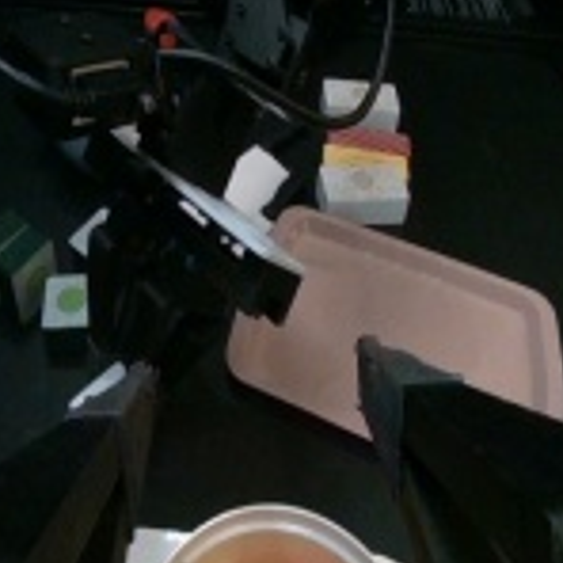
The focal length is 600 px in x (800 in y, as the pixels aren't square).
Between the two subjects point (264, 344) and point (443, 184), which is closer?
point (264, 344)

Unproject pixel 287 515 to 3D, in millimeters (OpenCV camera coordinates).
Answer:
(2, 66, 225)

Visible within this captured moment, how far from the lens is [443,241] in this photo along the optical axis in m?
0.51

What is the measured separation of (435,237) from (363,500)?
20.6 cm

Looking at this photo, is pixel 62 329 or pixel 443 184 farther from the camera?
pixel 443 184

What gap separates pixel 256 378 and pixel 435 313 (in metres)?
0.15

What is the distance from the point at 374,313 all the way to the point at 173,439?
0.17 meters

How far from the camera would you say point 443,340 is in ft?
1.45

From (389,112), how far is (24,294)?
0.35 metres

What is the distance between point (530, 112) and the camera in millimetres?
626

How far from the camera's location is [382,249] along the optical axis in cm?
48.2

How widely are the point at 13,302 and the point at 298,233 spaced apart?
22.1cm

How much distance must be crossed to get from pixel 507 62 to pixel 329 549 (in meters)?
0.57

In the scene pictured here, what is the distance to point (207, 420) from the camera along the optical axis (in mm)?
388

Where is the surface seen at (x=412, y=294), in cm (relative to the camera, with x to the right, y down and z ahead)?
(10.0, 0.8, 46.5)

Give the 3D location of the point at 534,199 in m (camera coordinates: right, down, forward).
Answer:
(0.227, -0.055, 0.550)

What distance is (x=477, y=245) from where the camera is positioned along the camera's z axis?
509 millimetres

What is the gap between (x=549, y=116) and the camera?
62.7 cm

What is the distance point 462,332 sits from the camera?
448mm

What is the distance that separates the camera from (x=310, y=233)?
49.1 cm
